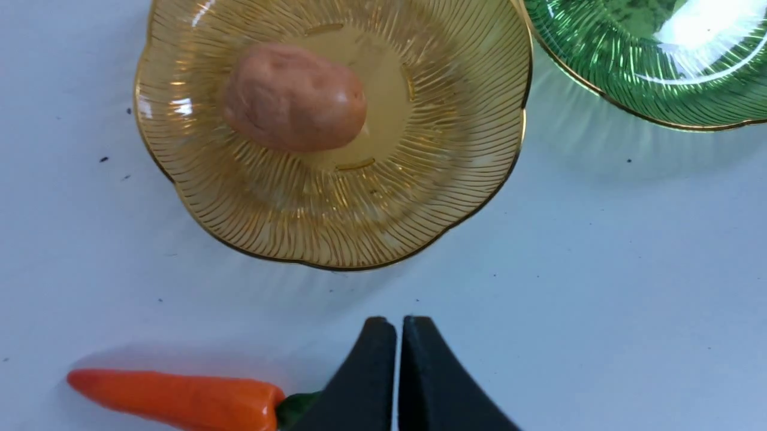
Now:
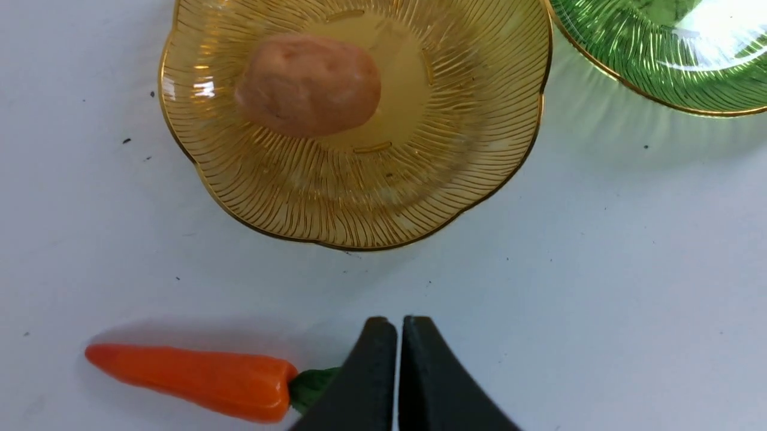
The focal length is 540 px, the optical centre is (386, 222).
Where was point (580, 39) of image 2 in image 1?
[560, 53]
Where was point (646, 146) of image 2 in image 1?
[629, 160]
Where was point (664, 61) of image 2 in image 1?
[644, 75]
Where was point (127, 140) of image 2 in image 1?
[104, 159]
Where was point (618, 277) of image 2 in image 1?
[603, 290]
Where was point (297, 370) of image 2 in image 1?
[284, 393]
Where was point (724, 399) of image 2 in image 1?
[709, 410]
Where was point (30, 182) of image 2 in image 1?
[3, 204]
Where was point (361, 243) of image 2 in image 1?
[346, 262]
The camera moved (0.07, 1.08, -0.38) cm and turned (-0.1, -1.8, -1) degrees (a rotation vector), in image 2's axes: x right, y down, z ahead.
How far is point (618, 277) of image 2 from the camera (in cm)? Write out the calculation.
Match in image 1: (603, 290)
Lens distortion: small
Corrected for the turn = (603, 290) rotated by (0.1, 1.8, 1) degrees = (622, 294)
Disparity in y = 294 - 277 = 17 px
Pixels from centre = 294 - 222 = 72 px
Depth = (focal length * move down - pixels from centre * move ahead) / disparity = (540 * 1.08 - 72 * (-0.38)) / 17 = (583.2 - (-27.36)) / 17 = 610.56 / 17 = 35.9 cm
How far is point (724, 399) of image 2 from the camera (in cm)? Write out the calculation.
Match in image 1: (709, 410)
Lens distortion: small
Corrected for the turn = (709, 410) rotated by (0.1, 1.8, 1) degrees = (729, 418)
Disparity in y = 418 - 399 = 19 px
Pixels from centre = 418 - 222 = 196 px
Depth = (focal length * move down - pixels from centre * move ahead) / disparity = (540 * 1.08 - 196 * (-0.38)) / 19 = (583.2 - (-74.48)) / 19 = 657.68 / 19 = 34.6 cm
